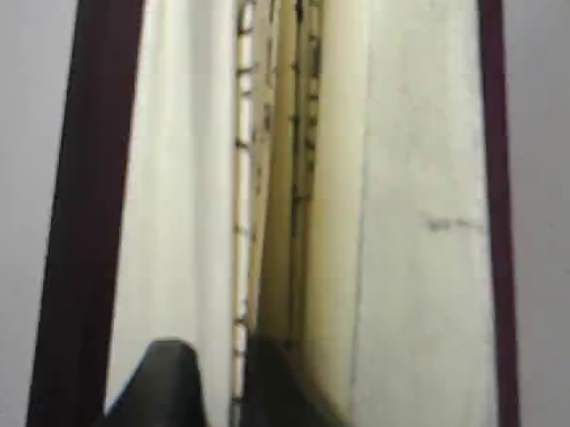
Prompt: Which one's nearer, the leaf at (221, 354) or the point at (59, 13)?
(a) the leaf at (221, 354) (b) the point at (59, 13)
Response: a

Prompt: Which one's nearer, the point at (38, 95) or the point at (516, 2)?
(a) the point at (516, 2) (b) the point at (38, 95)
Response: a

Prompt: How far from the camera would you say the point at (253, 395) is?
(a) 20.9 cm (b) 9.9 cm
Response: b

Prompt: Estimate depth: the point at (288, 419).
(a) 36.9 cm (b) 9.3 cm (c) 23.3 cm (d) 14.7 cm
Response: b

Prompt: What's the z-distance of the point at (212, 353) from the camera?
(a) 46.7 cm (b) 10.9 cm (c) 5.2 cm (d) 22.5 cm
Response: b

Prompt: the depth at the point at (253, 349)?
(a) 21.3 cm (b) 5.6 cm (c) 2.9 cm (d) 10.9 cm
Response: d

